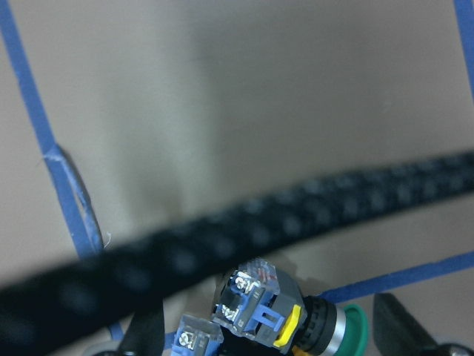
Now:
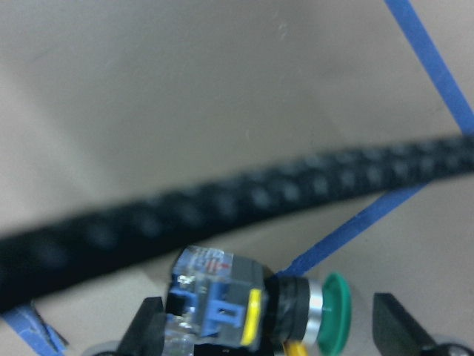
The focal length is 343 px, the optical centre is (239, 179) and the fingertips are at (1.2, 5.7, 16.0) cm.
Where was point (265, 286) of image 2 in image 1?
[304, 305]
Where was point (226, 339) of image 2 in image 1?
[261, 338]
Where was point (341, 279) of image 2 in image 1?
[363, 315]
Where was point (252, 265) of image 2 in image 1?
[293, 282]
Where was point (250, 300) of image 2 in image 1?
[292, 313]
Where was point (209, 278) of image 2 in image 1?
[264, 287]
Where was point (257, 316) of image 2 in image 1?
[294, 327]
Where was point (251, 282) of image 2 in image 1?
[295, 298]
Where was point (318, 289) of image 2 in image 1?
[343, 317]
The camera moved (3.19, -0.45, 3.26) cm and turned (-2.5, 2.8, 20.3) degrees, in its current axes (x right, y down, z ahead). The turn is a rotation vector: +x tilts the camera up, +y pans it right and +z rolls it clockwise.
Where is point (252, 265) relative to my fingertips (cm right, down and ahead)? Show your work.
Same point in image 1: (293, 282)
Lens distortion: small
Corrected for the turn = (293, 282) rotated by (2.5, -2.8, -20.3) degrees = (305, 244)
Parallax in x = 305 - 252 = 53 px
Pixels from centre = 305 - 239 = 66 px
Depth = (focal length * move right - pixels from centre * move ahead) / parallax = (343 * 3.19 - 66 * 3.26) / 53 = (1094.17 - 215.16) / 53 = 879.01 / 53 = 16.6 cm
Right of the camera = (x - centre x) * depth / focal length = (252 - 239) * 16.6 / 343 = 0.6 cm
Down from the camera = (y - centre y) * depth / focal length = (265 - 179) * 16.6 / 343 = 4.2 cm
Offset = (right, down, depth) - fingertips = (0.6, 4.2, 16.6) - (1.2, 5.7, 16.0) = (-0.6, -1.5, 0.6) cm
Would the fingertips close on that exact spot? maybe
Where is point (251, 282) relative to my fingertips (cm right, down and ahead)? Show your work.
Same point in image 1: (295, 298)
Lens distortion: small
Corrected for the turn = (295, 298) rotated by (2.5, -2.8, -20.3) degrees = (312, 258)
Parallax in x = 312 - 251 = 61 px
Pixels from centre = 312 - 239 = 73 px
Depth = (focal length * move right - pixels from centre * move ahead) / parallax = (343 * 3.19 - 73 * 3.26) / 61 = (1094.17 - 237.98) / 61 = 856.19 / 61 = 14.0 cm
Right of the camera = (x - centre x) * depth / focal length = (251 - 239) * 14.0 / 343 = 0.5 cm
Down from the camera = (y - centre y) * depth / focal length = (282 - 179) * 14.0 / 343 = 4.2 cm
Offset = (right, down, depth) - fingertips = (0.5, 4.2, 14.0) - (1.2, 5.7, 16.0) = (-0.7, -1.5, -2.0) cm
Would the fingertips close on that exact spot? maybe
